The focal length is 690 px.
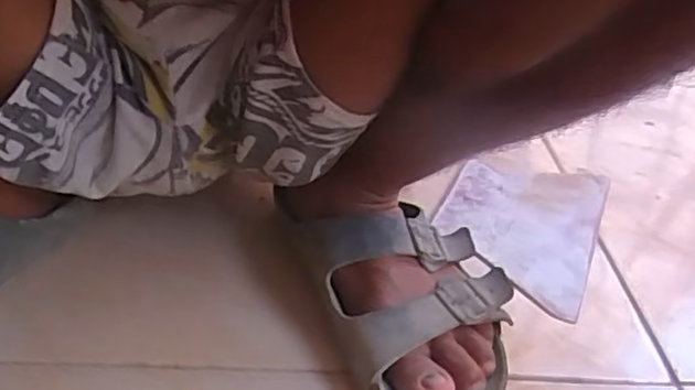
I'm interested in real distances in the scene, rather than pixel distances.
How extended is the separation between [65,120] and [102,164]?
0.174 feet

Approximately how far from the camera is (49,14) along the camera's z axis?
36.1 centimetres

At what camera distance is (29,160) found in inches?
16.01

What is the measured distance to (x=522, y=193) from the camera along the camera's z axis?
622 mm

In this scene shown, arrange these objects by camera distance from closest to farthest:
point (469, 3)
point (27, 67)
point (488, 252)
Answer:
point (469, 3) < point (27, 67) < point (488, 252)

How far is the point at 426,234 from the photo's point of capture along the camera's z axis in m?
0.467

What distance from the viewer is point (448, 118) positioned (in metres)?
0.380

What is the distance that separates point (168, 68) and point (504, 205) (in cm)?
32.6

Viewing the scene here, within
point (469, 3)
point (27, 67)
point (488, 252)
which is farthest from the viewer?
point (488, 252)

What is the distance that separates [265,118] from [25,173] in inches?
5.92

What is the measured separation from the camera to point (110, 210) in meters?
0.554

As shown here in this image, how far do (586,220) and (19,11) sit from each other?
17.89 inches

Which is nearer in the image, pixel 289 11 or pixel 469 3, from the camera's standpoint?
pixel 469 3

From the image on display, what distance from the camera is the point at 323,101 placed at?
37.5 centimetres

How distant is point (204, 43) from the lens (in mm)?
401

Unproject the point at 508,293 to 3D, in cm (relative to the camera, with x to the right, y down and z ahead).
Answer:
(10.7, 6.6, 46.0)

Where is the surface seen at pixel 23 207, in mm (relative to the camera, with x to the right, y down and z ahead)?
(-220, 9, 469)

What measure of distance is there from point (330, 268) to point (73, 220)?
20.8cm

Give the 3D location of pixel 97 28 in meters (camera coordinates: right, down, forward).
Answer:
(-0.144, -0.097, 0.399)

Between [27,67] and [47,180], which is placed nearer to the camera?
[27,67]

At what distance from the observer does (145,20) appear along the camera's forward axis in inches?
15.32

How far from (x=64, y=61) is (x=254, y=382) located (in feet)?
0.725
